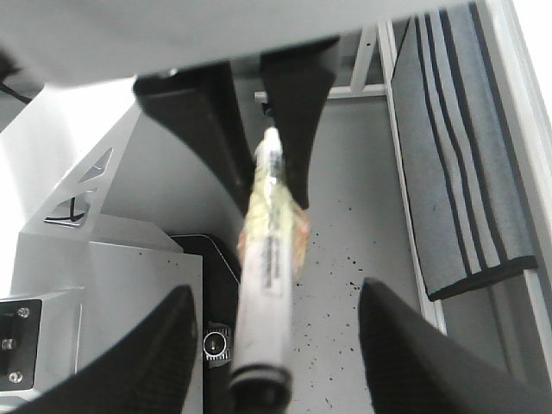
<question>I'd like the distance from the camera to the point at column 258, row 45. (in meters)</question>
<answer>The camera is 0.092 m from the point at column 258, row 45.</answer>
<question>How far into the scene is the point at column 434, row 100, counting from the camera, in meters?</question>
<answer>Close to 0.540 m.</answer>
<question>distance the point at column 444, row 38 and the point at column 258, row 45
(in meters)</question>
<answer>About 0.488 m apart.</answer>
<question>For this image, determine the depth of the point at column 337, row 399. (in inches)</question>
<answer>Looks like 38.8 in.</answer>
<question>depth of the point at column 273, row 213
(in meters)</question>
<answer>Estimated at 0.137 m.</answer>
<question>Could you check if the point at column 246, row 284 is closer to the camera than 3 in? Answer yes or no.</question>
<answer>no</answer>
